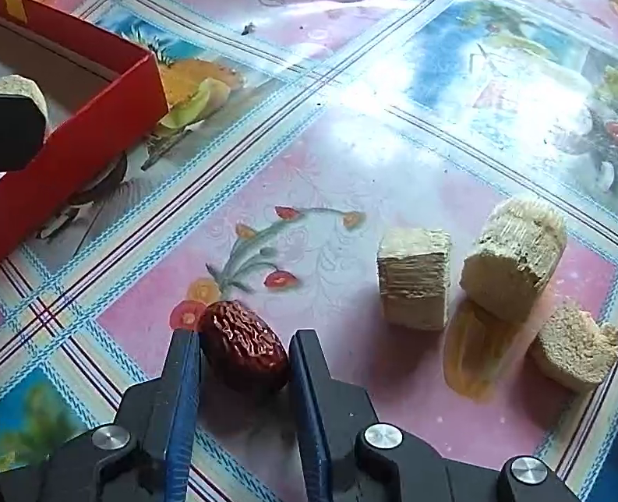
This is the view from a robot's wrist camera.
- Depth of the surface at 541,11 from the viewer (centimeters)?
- 24.1 centimeters
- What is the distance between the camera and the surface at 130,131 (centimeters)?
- 16.9 centimeters
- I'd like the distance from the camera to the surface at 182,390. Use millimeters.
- 94 millimeters
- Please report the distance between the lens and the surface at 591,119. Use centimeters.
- 18.8 centimeters
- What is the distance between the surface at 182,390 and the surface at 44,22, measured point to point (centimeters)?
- 20.3 centimeters
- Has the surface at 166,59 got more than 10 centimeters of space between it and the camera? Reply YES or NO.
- YES
